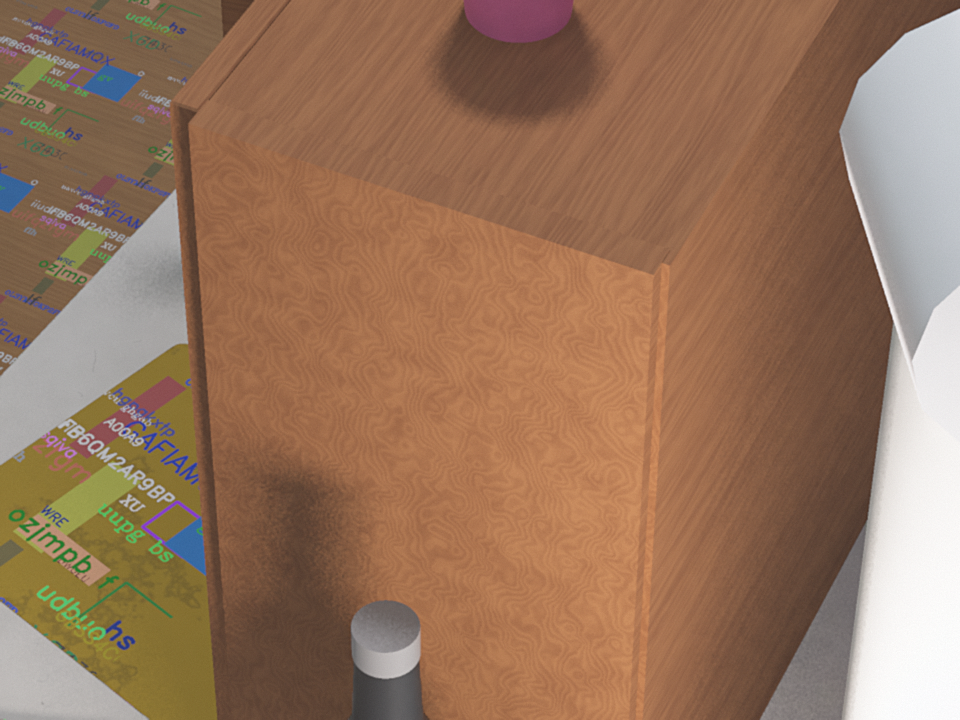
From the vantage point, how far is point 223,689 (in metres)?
1.723

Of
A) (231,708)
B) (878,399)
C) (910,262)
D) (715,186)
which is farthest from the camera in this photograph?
(878,399)

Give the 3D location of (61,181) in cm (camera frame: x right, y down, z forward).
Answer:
(-43.0, -18.3, 352.8)

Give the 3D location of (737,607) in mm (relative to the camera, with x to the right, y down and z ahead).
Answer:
(127, 122, 1696)

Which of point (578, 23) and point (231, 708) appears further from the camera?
point (231, 708)

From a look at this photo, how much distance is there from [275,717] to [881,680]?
19.34 inches

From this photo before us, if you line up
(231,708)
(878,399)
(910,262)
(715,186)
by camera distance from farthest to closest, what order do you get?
(878,399)
(231,708)
(715,186)
(910,262)

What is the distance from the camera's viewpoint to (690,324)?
1441 millimetres

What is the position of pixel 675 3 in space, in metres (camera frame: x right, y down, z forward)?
(0.085, -0.156, 1.500)

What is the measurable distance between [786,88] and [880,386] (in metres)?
0.417

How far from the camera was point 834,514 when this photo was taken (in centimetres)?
184.6

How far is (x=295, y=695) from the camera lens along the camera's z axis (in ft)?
5.515

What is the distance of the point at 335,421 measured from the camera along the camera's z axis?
1528mm

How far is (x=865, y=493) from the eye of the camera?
1.907m

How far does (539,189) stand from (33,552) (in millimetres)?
599

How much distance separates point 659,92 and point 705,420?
0.505ft

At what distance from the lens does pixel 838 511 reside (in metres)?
1.854

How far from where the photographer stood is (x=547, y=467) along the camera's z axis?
1484 millimetres

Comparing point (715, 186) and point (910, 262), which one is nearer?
point (910, 262)

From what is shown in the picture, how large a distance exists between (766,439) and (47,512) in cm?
48.6

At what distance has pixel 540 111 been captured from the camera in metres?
1.448

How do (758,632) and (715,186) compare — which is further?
(758,632)

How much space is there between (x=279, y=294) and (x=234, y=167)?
6.9cm
